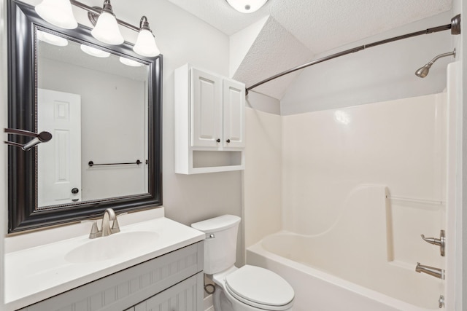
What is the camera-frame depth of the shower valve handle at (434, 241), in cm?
104.7
